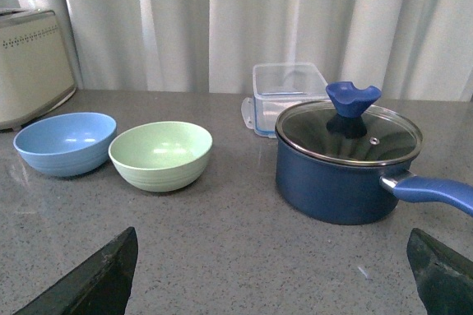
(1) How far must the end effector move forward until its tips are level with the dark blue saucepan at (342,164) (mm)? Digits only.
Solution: 214
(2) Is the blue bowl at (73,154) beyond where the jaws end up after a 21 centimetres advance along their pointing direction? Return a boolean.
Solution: true
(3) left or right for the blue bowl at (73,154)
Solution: left
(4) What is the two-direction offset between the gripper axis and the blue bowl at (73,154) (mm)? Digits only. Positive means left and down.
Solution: (224, 132)
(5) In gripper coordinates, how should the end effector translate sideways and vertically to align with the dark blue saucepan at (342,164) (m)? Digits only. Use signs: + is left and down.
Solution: (-0.097, 0.100)
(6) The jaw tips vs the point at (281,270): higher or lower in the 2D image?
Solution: higher
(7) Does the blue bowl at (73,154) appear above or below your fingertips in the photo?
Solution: above
